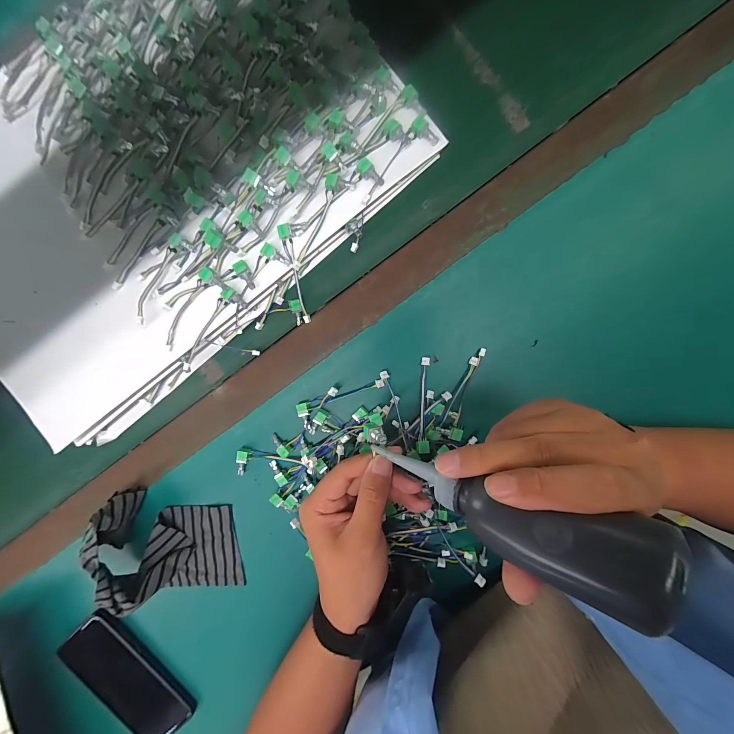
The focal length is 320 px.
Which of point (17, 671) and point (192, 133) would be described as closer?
point (192, 133)

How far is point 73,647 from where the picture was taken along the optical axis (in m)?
0.371

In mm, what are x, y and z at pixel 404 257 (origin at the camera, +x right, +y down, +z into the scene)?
(39, -112, 323)

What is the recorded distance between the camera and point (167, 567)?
0.345m

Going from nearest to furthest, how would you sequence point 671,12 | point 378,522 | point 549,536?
point 549,536 → point 378,522 → point 671,12

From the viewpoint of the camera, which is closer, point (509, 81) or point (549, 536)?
point (549, 536)

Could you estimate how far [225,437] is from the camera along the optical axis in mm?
348

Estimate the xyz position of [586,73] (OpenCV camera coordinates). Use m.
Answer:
(0.215, -0.287, 0.309)

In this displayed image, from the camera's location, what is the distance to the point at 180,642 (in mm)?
386

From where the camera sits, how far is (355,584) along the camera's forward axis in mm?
234

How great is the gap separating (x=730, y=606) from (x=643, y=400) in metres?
0.218

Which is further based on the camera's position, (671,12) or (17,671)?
(17,671)

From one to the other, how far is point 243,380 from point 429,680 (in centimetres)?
30.4

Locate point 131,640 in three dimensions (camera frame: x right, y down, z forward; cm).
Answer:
(-27.9, 32.4, 37.4)

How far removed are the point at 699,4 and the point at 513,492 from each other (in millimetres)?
485

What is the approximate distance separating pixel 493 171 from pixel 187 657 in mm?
654

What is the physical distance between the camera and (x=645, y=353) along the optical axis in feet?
1.159

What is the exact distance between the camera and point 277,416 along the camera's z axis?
343 mm

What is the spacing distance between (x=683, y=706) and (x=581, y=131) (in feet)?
1.400

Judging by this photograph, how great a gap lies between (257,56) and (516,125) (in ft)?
0.843

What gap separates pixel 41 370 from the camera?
32.7 cm

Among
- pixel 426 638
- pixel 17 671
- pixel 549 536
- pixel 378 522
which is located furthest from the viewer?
pixel 17 671

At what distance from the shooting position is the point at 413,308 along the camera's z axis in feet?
1.054
